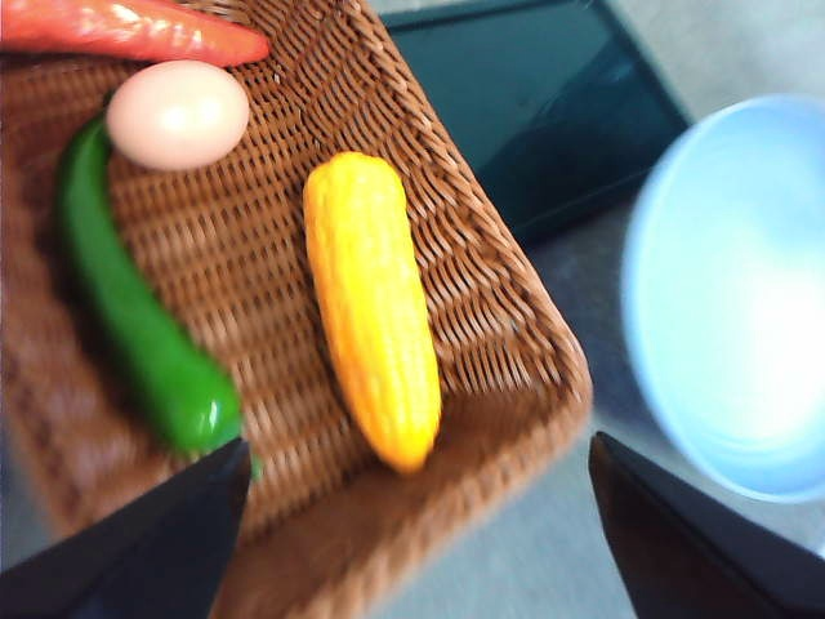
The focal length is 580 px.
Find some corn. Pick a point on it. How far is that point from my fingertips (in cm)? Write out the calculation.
Where the fingertips would meet: at (426, 450), depth ≈ 12.3 cm
Corn: at (370, 325), depth ≈ 23.6 cm
Ahead = object depth - fingertip depth = 23.6 - 12.3 = 11.3 cm
Right of the fingertips ≈ -2.2 cm
Down from the fingertips ≈ -2.3 cm
Total distance = √(ahead² + right² + down²) = √(11.3² + (-2.2)² + (-2.3)²) = 11.7 cm
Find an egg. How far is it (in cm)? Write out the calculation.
Pixel: (179, 115)
Edges: (177, 61), (177, 170)
Size in pixels = 170 - 61 = 109 px
Actual size ≈ 4.7 cm
Depth = focal length · actual size / size in pixels = 580 · 4.7 / 109 = 25.0 cm
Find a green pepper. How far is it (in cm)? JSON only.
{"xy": [135, 323], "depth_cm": 21.3}
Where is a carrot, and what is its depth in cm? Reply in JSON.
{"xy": [130, 30], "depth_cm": 25.2}
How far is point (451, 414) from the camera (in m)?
0.273
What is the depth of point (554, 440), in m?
0.236
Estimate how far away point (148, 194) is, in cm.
26.2
